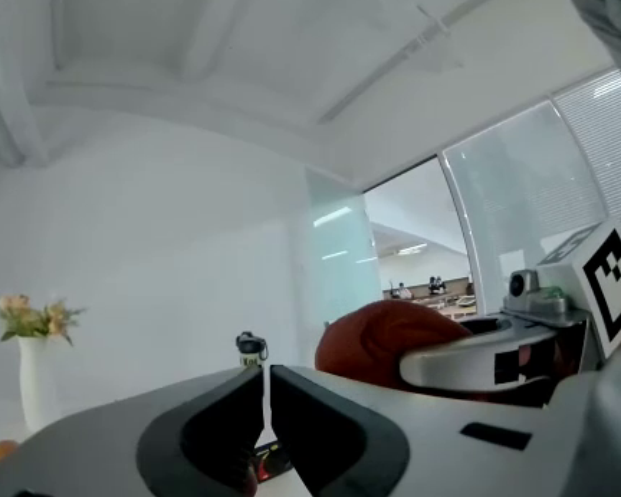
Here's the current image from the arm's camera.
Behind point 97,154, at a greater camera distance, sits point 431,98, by 94cm.
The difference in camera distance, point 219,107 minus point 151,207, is 58cm.
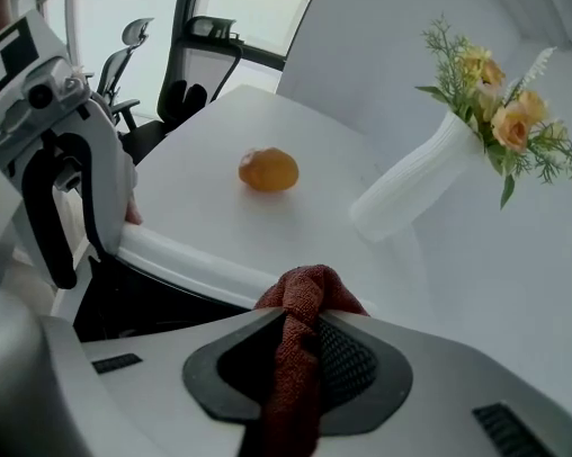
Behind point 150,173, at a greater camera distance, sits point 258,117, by 16cm.
